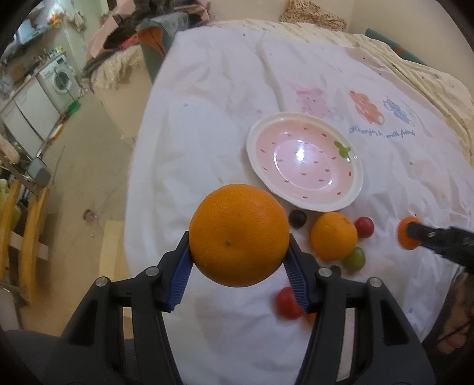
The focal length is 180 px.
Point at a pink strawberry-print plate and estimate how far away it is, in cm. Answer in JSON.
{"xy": [305, 161], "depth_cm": 28.7}
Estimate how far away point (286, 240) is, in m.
0.10
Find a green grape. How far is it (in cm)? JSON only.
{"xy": [354, 258], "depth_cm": 18.5}
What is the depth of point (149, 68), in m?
0.37
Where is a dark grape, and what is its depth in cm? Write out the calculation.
Position in the image: (297, 218)
Edges: (290, 211), (304, 225)
Size in the image = √((304 − 290)² + (225 − 211)²) = 20 px
Real size ≈ 2.5 cm
Depth = focal length × real size ÷ size in the image = 180 × 2.5 ÷ 20 = 22.5 cm
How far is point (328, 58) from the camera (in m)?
0.51
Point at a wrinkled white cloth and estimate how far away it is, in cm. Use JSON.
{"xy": [207, 142], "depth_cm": 27.3}
